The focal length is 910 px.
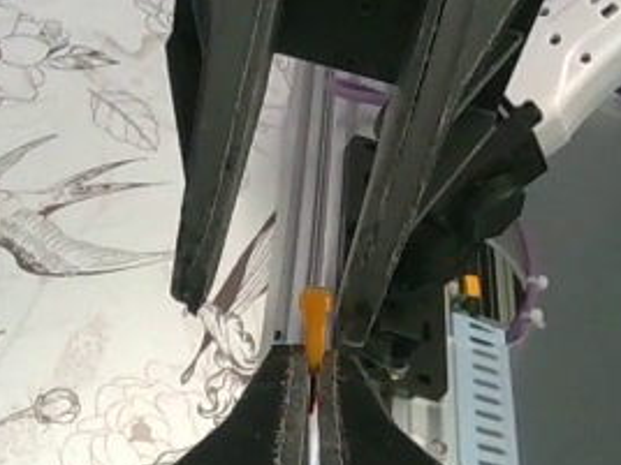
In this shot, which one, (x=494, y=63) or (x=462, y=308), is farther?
(x=462, y=308)

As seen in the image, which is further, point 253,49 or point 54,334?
point 54,334

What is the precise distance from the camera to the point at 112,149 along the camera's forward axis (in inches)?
21.83

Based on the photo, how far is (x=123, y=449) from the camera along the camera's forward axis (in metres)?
0.435

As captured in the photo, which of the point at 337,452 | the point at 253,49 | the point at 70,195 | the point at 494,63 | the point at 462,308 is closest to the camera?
the point at 337,452

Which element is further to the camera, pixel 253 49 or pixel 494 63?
pixel 494 63

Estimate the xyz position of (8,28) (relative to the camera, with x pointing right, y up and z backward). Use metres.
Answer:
(-0.193, 0.130, -0.584)

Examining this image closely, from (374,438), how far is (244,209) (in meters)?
0.467

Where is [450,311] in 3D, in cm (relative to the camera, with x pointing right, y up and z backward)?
(8.9, -5.0, -57.2)

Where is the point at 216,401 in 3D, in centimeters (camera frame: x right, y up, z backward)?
(-4.9, -8.8, -47.3)

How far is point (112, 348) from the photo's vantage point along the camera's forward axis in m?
0.469

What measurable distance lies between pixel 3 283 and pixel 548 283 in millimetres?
361

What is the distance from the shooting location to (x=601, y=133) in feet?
2.546

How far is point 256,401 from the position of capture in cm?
11.7

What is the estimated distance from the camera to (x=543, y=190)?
27.19 inches

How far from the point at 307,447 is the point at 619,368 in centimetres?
54.8

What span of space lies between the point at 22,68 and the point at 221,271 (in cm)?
18.2

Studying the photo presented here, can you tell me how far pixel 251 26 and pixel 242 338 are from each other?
36.5 centimetres

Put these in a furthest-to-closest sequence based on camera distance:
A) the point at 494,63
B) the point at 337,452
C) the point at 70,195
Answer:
1. the point at 70,195
2. the point at 494,63
3. the point at 337,452

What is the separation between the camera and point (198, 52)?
18.9 centimetres

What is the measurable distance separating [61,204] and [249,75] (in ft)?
1.262

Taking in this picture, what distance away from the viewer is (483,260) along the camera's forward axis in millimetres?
613

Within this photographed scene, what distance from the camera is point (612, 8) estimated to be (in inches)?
17.83
